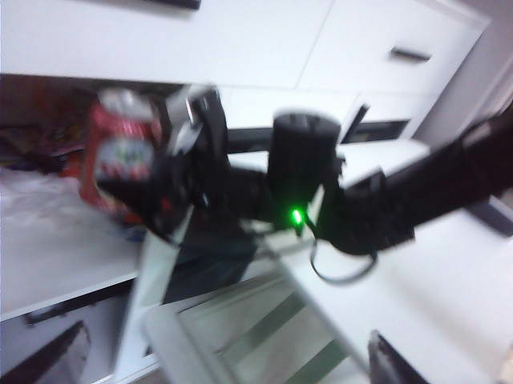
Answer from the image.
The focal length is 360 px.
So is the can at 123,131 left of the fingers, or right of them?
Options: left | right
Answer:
left
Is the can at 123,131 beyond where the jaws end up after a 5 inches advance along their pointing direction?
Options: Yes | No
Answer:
Yes
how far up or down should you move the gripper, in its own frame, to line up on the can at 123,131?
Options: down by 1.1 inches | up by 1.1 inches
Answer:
down by 1.1 inches
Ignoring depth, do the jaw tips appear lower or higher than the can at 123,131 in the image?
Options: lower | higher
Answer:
lower
